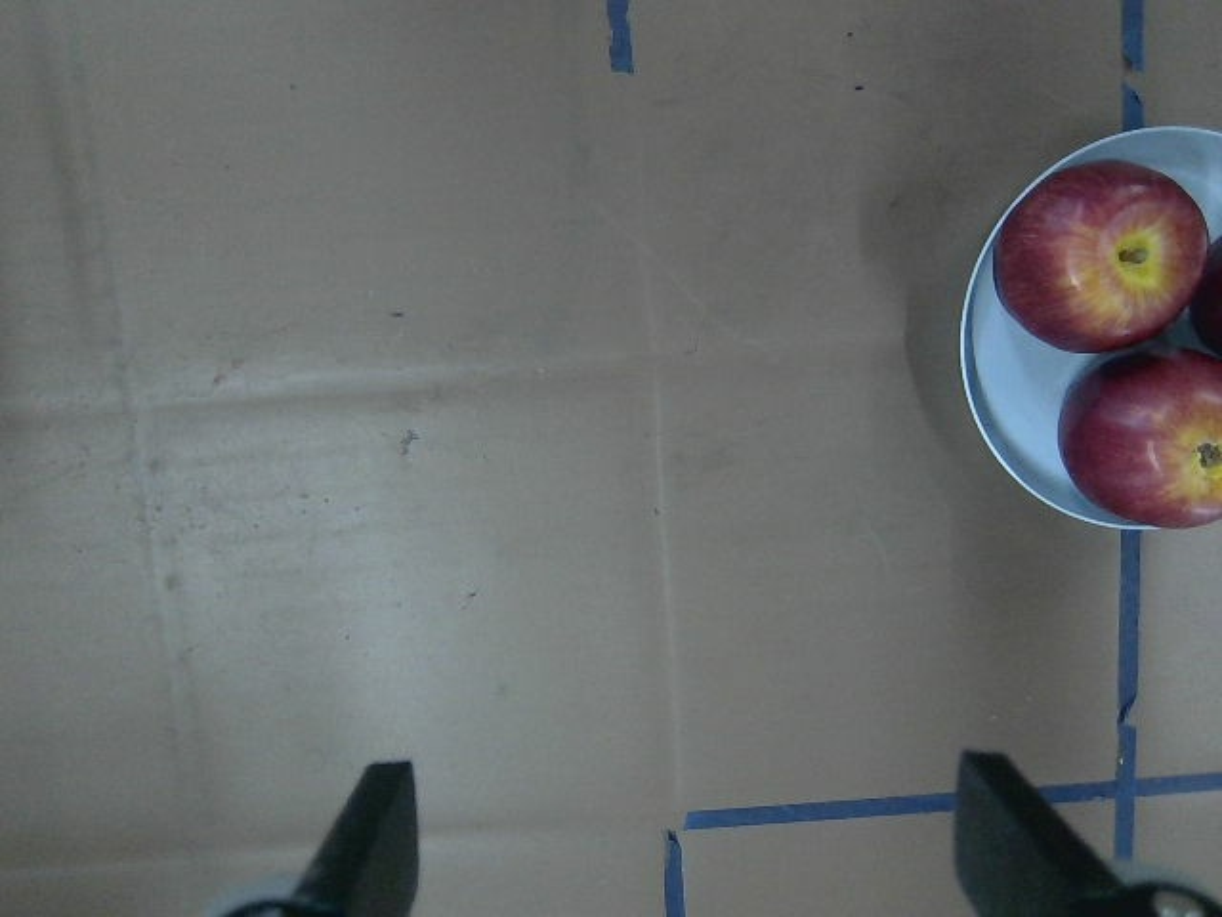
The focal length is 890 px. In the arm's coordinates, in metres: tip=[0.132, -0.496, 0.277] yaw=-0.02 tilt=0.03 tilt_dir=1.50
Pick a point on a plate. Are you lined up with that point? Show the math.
Plate: pixel (1016, 377)
Spot straight below the gripper: (640, 532)
Gap right in the picture ≈ 0.180 m
Gap up in the picture ≈ 0.073 m
Picture right, in the arm's axes = (cos(yaw), sin(yaw)) = (cos(-0.02), sin(-0.02)) = (1.000, -0.020)
Picture up, in the arm's axes = (-sin(yaw), cos(yaw)) = (0.020, 1.000)
Move = gap right · picture right + gap up · picture up = 0.180 · (1.000, -0.020) + 0.073 · (0.020, 1.000) = (0.181, 0.069) m
Target = tip + move = (0.132, -0.496) + (0.181, 0.069) = (0.313, -0.427) m
Distance to move = √(0.181² + 0.069²) = 0.194 m
Lined up (within 0.02 m)? 0.194 ≥ 0.02, so no
